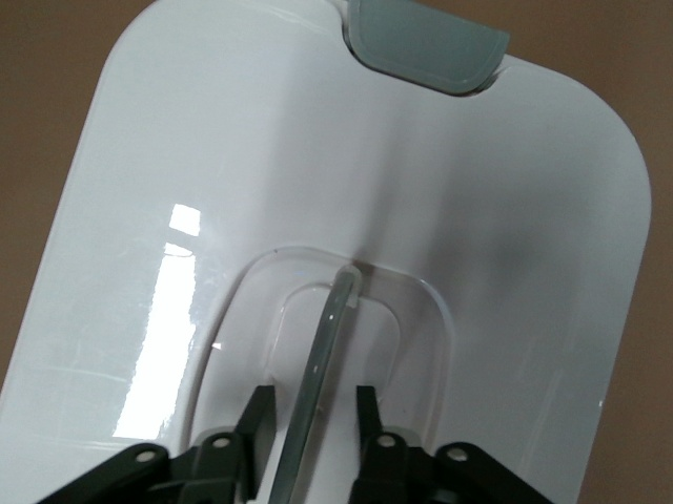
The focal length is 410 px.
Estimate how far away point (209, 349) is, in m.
0.174
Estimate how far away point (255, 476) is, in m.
0.130
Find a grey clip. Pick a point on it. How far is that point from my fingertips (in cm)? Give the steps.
Where the fingertips would meet: at (314, 410), depth ≈ 16.4 cm
Grey clip: at (410, 41), depth ≈ 17.7 cm
Forward = object depth − fingertip depth = 17.7 − 16.4 = 1.3 cm
Right of the fingertips ≈ 4.1 cm
Down from the fingertips ≈ -15.6 cm
Total distance = √(forward² + right² + down²) = √(1.3² + 4.1² + (-15.6)²) = 16.2 cm
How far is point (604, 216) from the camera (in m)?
0.185
